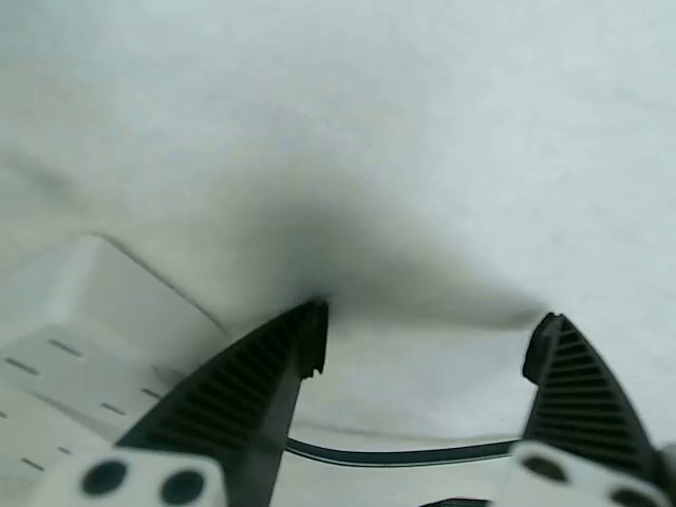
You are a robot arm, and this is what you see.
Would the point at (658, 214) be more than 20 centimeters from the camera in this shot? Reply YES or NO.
NO
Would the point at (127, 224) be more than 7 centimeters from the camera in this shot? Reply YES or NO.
YES
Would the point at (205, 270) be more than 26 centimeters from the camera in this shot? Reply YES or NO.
NO
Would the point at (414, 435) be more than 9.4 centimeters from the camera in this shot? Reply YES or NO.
YES
